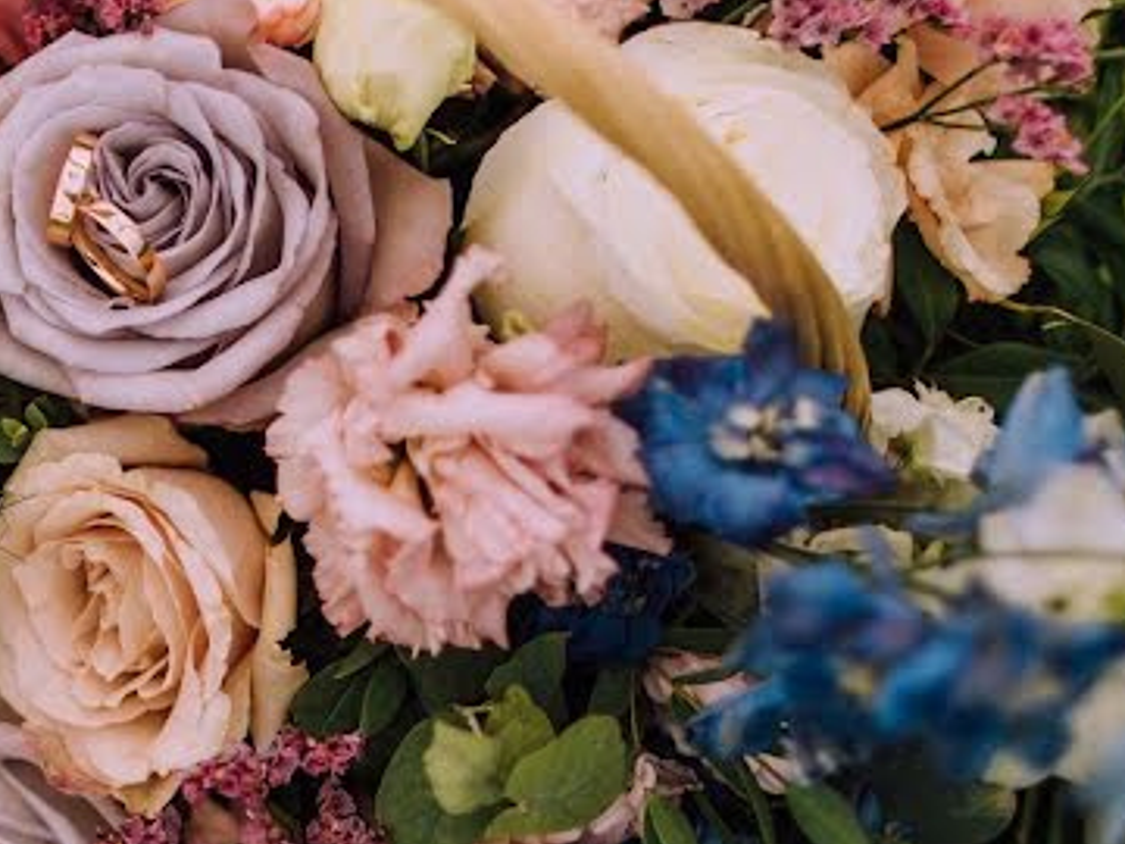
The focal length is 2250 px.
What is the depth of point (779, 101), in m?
0.344
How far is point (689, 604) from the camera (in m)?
0.368
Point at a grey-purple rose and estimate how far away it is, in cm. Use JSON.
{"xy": [167, 198], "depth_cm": 34.7}
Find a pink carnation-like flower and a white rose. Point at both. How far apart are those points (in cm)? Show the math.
Pink carnation-like flower: at (457, 470), depth: about 31.6 cm
White rose: at (648, 229), depth: about 33.6 cm
Gap across the image: about 4.6 cm
Depth gap = 33.6 - 31.6 = 2.0 cm
Distance = sqrt(gap across the image^2 + depth gap^2) = sqrt(4.6^2 + 2.0^2) = 5.0 cm
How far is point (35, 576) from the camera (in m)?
0.358
